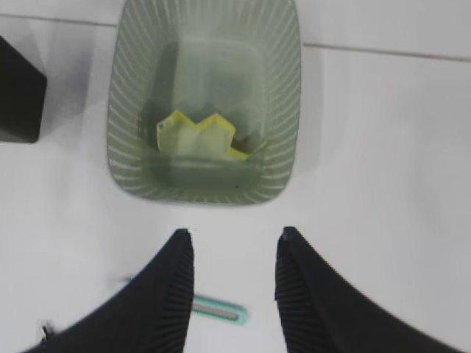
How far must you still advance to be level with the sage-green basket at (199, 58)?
Around 306 mm to go.

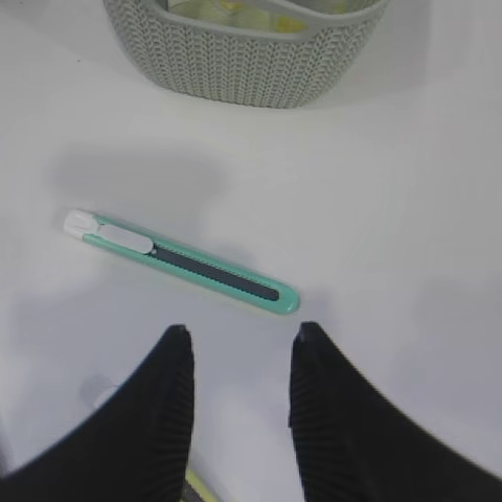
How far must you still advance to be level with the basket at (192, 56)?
Around 177 mm to go.

